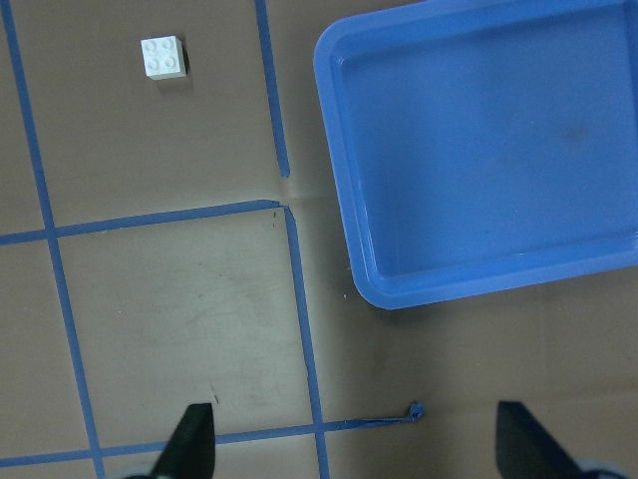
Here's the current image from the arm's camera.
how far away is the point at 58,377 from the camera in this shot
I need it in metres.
0.484 m
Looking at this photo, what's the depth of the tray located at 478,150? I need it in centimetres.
44.5 cm
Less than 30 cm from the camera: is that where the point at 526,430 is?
yes
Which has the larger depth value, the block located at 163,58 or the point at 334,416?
the point at 334,416
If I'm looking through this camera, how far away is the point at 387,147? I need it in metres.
0.447 m
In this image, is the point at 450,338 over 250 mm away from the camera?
yes
